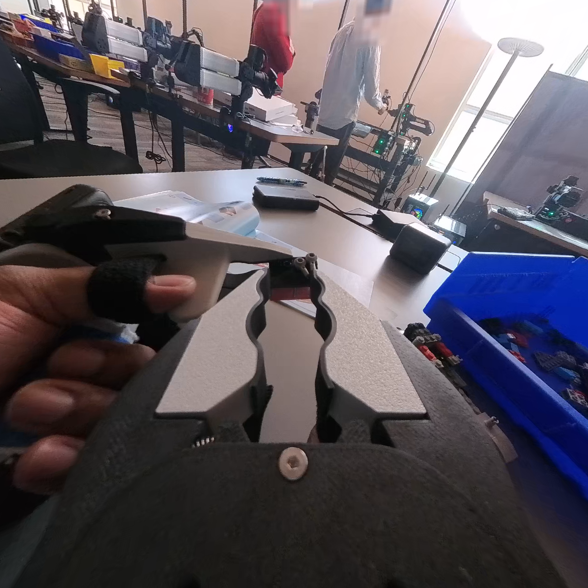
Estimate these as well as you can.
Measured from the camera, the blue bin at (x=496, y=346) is 8.8 inches away.
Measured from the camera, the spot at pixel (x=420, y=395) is 2.7 inches away.
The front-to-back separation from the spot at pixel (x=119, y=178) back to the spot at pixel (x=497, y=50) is 87.0 inches.
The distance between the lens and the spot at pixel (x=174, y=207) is 14.7 inches.
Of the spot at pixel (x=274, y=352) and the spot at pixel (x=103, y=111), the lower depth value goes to the spot at pixel (x=274, y=352).
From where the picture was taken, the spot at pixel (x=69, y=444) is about 3.6 inches away.
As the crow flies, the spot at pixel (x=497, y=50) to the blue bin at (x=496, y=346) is 160.0 inches.
